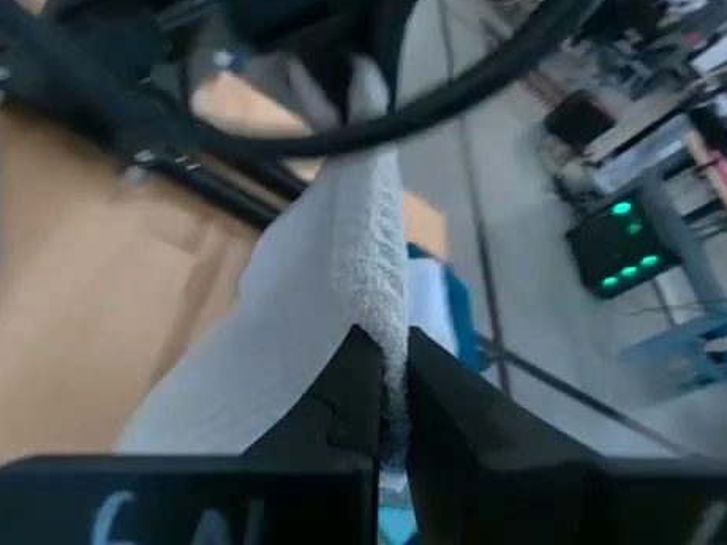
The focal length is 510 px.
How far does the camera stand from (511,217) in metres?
3.065

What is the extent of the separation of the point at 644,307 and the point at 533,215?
88.0 centimetres

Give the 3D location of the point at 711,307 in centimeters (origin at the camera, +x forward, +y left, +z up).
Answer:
(281.5, -182.3, -18.3)

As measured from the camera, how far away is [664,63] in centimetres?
477.6

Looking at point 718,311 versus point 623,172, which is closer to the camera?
point 718,311

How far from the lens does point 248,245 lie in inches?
16.57

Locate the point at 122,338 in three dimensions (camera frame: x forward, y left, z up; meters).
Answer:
(0.310, 0.150, -0.041)

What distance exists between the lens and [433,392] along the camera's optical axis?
79 millimetres

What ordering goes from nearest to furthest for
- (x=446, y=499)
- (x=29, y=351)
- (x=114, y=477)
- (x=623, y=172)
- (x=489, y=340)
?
(x=114, y=477)
(x=446, y=499)
(x=29, y=351)
(x=489, y=340)
(x=623, y=172)

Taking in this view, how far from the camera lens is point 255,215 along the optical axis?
1.392ft

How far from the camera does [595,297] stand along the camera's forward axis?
10.439 ft

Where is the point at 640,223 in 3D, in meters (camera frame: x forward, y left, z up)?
(3.097, -1.606, 0.285)

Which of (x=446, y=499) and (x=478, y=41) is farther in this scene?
(x=478, y=41)

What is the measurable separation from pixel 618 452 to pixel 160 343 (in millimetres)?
2580

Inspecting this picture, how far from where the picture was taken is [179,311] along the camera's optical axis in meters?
0.347

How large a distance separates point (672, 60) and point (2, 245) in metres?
5.567

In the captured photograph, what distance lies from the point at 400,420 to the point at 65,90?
370mm

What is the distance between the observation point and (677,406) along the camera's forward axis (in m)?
3.087

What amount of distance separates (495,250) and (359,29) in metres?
2.624

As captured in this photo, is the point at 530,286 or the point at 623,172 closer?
the point at 530,286

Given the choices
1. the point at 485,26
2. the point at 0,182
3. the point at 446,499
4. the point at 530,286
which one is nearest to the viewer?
the point at 446,499

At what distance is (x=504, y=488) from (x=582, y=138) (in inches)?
181.49

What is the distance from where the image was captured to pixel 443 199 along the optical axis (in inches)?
104.92
